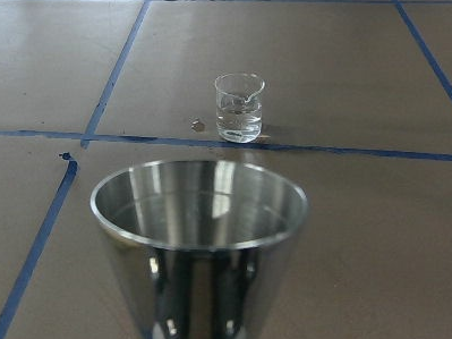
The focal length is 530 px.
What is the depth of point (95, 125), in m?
0.583
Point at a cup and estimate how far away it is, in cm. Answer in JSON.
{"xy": [241, 117], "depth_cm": 53.2}
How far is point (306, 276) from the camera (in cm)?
39.7
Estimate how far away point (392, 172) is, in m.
0.493
